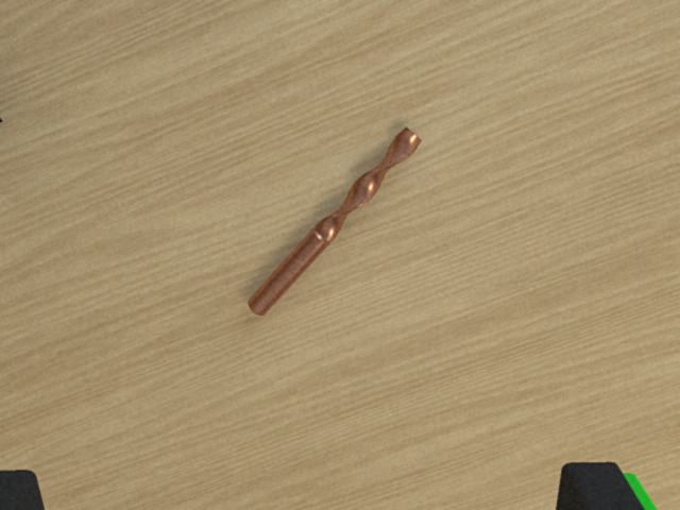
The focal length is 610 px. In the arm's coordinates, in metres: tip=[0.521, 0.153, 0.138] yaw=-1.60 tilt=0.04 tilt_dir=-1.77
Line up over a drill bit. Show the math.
Drill bit: pixel (330, 225)
Where the gripper would land: (309, 224)
Offset right in the picture: about 0.010 m
Offset up in the picture: about 0.002 m
Picture right, in the arm's axes = (cos(yaw), sin(yaw)) = (cos(-1.60), sin(-1.60)) = (-0.029, -1.000)
Picture up, in the arm's axes = (-sin(yaw), cos(yaw)) = (1.000, -0.029)
Move = offset right * picture right + offset up * picture up = 0.010 * (-0.029, -1.000) + 0.002 * (1.000, -0.029) = (0.002, -0.010) m
Target = tip + move = (0.521, 0.153) + (0.002, -0.010) = (0.523, 0.143) m
Length of the move = sqrt(0.002^2 + (-0.010)^2) = 0.010 m
Already lined up (within 0.02 m)? 0.010 < 0.02, so yes
